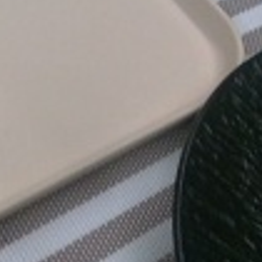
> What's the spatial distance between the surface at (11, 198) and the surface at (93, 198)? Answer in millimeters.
Roughly 32 mm.
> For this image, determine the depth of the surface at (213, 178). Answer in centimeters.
Roughly 20.1 cm.
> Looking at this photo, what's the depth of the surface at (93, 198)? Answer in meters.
Roughly 0.210 m.
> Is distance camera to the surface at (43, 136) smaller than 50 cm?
Yes.
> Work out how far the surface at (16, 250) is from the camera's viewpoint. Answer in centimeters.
Roughly 19.3 cm.
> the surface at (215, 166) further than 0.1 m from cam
Yes.
